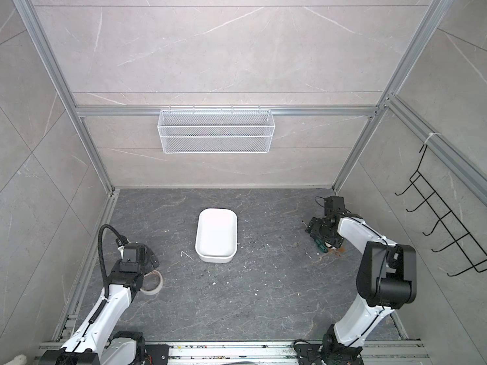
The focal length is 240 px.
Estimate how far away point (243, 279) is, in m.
0.917
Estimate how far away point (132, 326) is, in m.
0.813
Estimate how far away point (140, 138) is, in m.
1.036
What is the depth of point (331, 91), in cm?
89.4
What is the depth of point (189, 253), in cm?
98.8
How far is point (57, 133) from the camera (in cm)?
86.8
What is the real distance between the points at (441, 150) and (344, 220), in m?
0.341
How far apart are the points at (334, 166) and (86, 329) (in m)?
1.200
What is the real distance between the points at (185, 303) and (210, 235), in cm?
29.0
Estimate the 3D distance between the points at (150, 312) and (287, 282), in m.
0.519
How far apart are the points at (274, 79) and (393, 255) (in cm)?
68.3
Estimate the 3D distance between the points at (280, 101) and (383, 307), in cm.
75.7
